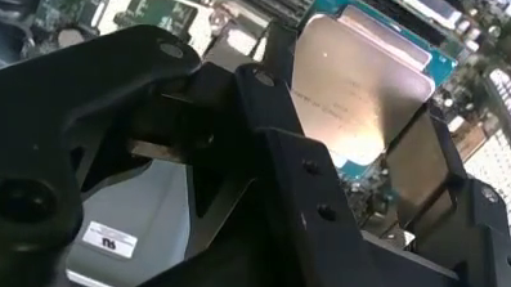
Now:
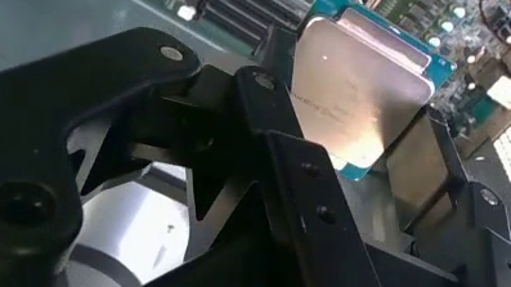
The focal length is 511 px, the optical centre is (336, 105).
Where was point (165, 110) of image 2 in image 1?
on the gripper
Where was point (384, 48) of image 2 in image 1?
moved
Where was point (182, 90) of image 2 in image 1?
on the gripper
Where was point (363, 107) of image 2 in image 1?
moved
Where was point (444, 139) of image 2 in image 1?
on the gripper
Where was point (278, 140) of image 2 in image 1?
on the gripper
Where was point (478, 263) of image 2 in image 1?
on the gripper
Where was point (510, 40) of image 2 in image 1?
hidden
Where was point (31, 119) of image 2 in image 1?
on the gripper
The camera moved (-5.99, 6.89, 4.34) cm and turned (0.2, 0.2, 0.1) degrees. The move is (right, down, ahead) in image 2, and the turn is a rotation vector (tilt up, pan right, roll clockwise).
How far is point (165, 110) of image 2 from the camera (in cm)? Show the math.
In image 1: it moves with the camera, so can't triangulate
Estimated depth: about 9.8 cm
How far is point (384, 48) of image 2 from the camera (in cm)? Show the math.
In image 1: it moved, so can't triangulate
Estimated depth: about 14.0 cm
